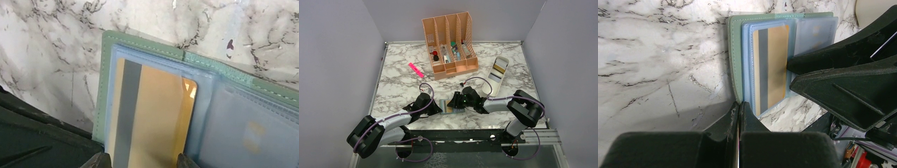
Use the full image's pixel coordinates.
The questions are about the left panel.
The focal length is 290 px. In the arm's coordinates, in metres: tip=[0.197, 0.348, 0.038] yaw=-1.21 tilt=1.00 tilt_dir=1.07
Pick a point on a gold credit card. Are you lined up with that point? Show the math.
Gold credit card: at (151, 135)
Where the gripper would land, going straight down: (162, 154)
Offset right in the image ≈ -0.007 m
Offset up in the image ≈ 0.010 m
Image right, in the arm's axes = (cos(yaw), sin(yaw)) = (cos(-1.21), sin(-1.21)) = (0.353, -0.936)
Image up, in the arm's axes = (-sin(yaw), cos(yaw)) = (0.936, 0.353)
Move = offset right × image right + offset up × image up = -0.007 × (0.353, -0.936) + 0.010 × (0.936, 0.353) = (0.007, 0.010) m
New position = tip + move = (0.197, 0.348) + (0.007, 0.010) = (0.204, 0.358) m
Length of the move = √(0.007² + 0.010²) = 0.012 m
Lined up (within 0.02 m)? 0.012 < 0.02, so yes
